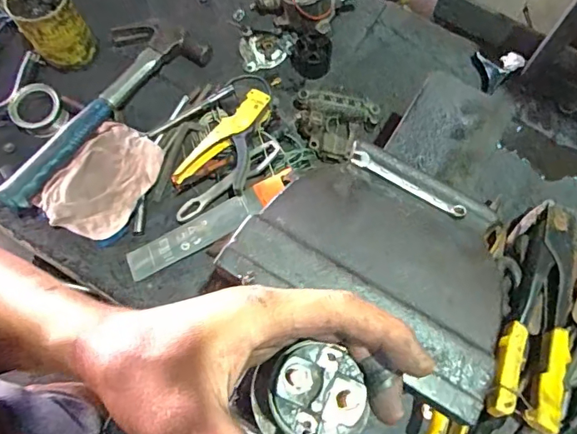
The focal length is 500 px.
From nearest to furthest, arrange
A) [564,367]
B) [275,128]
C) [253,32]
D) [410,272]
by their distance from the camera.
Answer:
1. [410,272]
2. [564,367]
3. [275,128]
4. [253,32]

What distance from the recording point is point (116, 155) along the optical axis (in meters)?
0.633

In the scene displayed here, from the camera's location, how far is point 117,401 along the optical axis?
0.229 meters

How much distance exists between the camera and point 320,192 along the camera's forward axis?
1.270 feet

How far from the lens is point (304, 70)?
0.700 meters

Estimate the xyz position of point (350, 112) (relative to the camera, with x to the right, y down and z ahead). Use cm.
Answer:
(8.6, -14.4, 67.4)

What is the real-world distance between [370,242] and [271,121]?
1.135ft

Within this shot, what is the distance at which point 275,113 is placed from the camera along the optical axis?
67.4 cm

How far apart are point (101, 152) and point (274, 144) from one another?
0.728 ft

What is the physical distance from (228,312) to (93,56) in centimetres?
61.2

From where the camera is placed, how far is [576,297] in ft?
1.728

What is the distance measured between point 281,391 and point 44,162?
50.2 cm

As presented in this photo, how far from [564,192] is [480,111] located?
24.1cm

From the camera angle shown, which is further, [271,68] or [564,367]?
[271,68]

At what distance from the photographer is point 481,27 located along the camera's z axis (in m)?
0.724

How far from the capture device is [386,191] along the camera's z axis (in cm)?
42.7

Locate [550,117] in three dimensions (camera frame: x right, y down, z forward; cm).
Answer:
(37.6, -14.2, 69.6)

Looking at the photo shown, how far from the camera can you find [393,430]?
1.822 ft

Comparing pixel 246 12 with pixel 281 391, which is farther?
pixel 246 12

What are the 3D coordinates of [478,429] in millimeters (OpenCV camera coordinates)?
(181, 202, 475)

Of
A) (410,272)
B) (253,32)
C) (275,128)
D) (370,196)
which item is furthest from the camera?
(253,32)

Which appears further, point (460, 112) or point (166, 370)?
point (460, 112)

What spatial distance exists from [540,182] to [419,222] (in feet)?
1.222
